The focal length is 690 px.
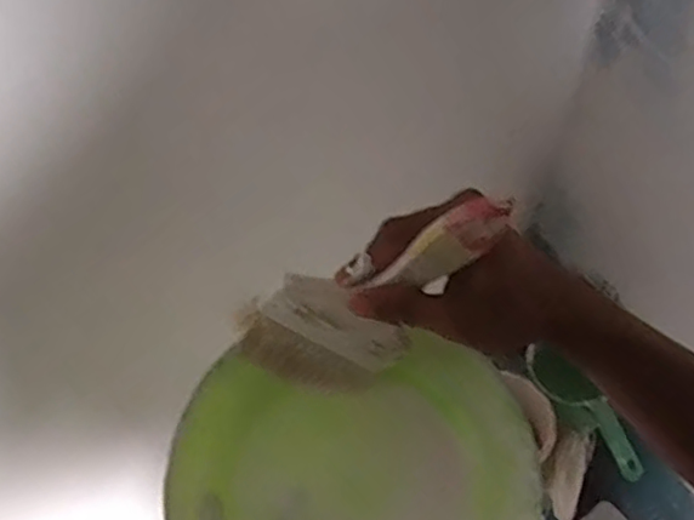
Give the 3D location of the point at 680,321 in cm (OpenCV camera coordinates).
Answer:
(48.7, 9.1, 99.0)

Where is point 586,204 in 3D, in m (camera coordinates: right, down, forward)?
(0.343, -0.079, 0.983)

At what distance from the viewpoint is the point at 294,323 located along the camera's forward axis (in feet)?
1.370

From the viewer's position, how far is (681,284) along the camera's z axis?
0.947 meters

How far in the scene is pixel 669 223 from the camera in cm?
89.8

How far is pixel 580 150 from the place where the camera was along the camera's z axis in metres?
0.932

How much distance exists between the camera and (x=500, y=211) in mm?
323

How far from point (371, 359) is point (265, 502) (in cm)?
10.7

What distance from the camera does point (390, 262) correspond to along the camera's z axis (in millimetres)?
376

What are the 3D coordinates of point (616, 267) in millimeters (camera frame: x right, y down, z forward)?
(400, 11, 1011)

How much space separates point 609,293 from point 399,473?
71.9 centimetres

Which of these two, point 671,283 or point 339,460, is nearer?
point 339,460

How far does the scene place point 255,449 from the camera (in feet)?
1.388

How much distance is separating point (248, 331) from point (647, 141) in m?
0.631

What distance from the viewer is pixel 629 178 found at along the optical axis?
90.5 cm

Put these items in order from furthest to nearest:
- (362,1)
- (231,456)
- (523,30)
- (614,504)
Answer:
(614,504) → (362,1) → (523,30) → (231,456)

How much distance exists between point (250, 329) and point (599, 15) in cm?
59.6

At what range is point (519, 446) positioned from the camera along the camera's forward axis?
1.365 ft

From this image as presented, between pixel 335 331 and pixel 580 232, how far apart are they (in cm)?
71.0

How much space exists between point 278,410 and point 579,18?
61.8 centimetres

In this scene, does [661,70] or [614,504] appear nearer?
[661,70]

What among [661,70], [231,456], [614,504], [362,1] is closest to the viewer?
[231,456]

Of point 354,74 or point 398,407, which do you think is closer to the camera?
point 398,407
